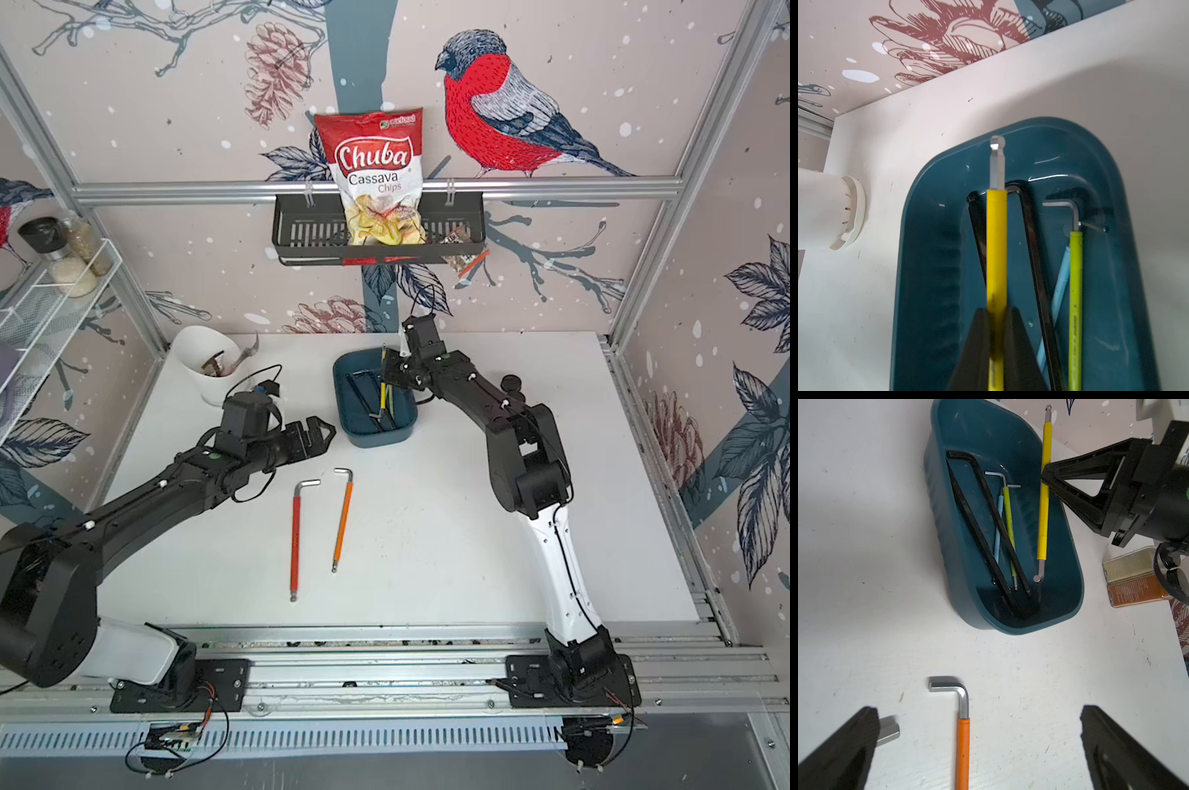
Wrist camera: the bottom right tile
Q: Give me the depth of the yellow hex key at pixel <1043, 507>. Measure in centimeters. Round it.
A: That's 23 centimeters.
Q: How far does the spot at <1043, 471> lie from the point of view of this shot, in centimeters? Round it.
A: 22 centimeters from the camera.
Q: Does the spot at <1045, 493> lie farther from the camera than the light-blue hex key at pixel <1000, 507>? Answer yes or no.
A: no
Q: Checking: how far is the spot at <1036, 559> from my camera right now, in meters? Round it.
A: 0.32 meters or so.
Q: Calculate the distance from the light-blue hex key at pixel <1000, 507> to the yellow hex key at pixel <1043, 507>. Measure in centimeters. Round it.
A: The distance is about 9 centimeters.
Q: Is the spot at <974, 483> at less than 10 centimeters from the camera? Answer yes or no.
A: no
